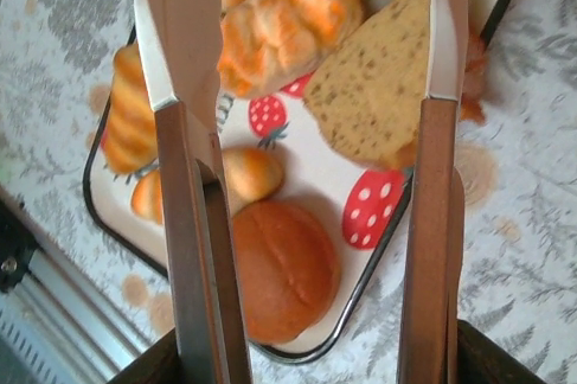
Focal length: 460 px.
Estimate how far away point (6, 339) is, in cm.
47.6
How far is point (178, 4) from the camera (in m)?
0.100
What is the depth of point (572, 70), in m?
0.262
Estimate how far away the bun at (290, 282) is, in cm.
30.0
